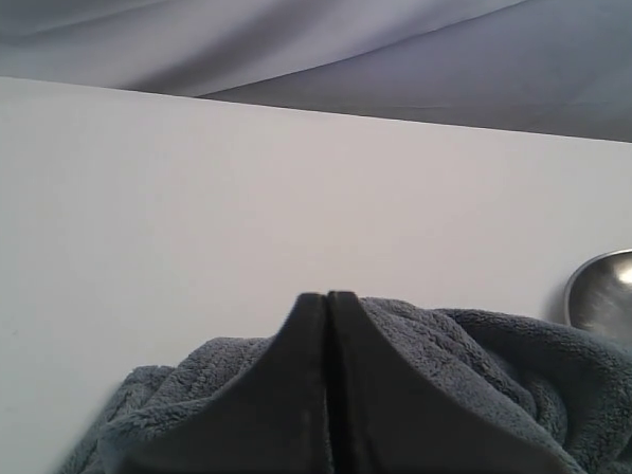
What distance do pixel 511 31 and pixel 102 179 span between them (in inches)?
34.26

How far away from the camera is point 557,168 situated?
584mm

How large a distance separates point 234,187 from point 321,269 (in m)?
0.146

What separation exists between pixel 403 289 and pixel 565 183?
0.883ft

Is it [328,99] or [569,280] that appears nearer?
[569,280]

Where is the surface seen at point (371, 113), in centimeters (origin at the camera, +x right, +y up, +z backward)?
(12.2, 27.4, -114.3)

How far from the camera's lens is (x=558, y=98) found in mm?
1104

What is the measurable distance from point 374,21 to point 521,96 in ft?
1.175

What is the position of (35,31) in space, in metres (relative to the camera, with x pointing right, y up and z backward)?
(-0.571, 0.420, -1.061)

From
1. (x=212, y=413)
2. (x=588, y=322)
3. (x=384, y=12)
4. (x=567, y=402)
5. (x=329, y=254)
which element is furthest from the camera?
(x=384, y=12)

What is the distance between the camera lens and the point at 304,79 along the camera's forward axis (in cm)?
110.6

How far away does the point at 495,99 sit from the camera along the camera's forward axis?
111.3 centimetres

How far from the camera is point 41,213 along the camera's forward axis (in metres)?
0.459

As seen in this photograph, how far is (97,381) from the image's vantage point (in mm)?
323

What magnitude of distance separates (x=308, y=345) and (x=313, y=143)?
0.526m

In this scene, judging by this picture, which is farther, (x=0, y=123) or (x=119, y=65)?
(x=119, y=65)

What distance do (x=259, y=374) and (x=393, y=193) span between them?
45.3 centimetres

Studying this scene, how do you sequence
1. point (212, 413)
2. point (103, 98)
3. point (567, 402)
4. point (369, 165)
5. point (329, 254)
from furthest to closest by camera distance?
1. point (103, 98)
2. point (369, 165)
3. point (329, 254)
4. point (567, 402)
5. point (212, 413)

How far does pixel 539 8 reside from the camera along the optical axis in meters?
1.002

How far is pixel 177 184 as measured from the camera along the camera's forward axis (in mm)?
510

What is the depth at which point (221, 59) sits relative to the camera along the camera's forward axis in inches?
42.37

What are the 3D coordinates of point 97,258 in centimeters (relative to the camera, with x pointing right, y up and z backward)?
(-17.1, -1.7, -41.4)

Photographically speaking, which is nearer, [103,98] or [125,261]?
[125,261]
